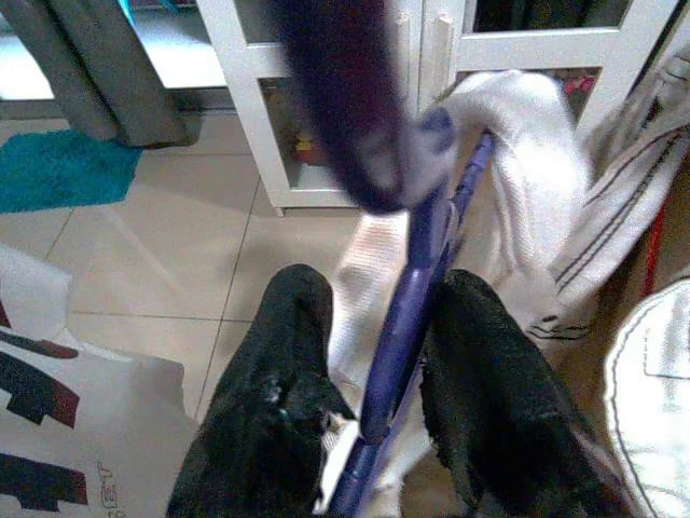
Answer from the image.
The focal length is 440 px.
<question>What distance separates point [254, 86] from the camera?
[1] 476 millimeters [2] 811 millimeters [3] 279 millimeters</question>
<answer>[2]</answer>
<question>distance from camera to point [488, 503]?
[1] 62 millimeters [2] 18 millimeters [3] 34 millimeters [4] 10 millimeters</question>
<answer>[1]</answer>
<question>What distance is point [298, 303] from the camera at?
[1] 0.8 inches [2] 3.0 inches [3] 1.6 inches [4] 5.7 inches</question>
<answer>[2]</answer>
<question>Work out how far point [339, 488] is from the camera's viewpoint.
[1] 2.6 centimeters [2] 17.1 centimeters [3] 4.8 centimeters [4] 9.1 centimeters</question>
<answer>[4]</answer>
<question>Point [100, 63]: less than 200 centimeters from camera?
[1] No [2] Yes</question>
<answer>[2]</answer>
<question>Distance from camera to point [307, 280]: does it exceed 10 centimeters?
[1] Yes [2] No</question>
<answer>[2]</answer>
